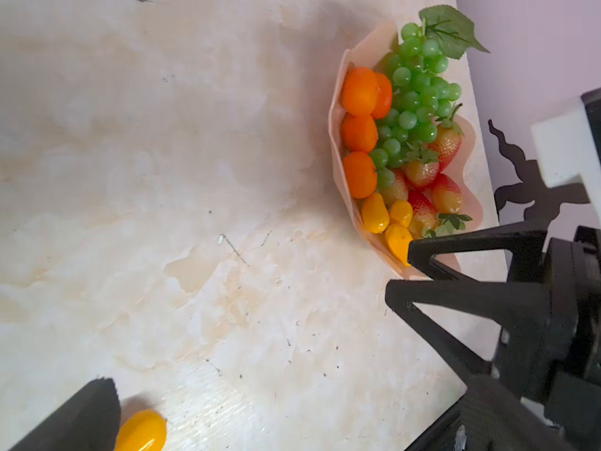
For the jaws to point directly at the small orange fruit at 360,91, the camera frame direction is up.
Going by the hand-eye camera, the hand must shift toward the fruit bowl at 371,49 up.
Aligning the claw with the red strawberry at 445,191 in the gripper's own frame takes 0.172 m right and 0.090 m down.
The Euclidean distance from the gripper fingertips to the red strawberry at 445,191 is 0.352 m.
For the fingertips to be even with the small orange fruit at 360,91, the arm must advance 0.276 m.
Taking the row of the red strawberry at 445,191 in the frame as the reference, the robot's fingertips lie below it.
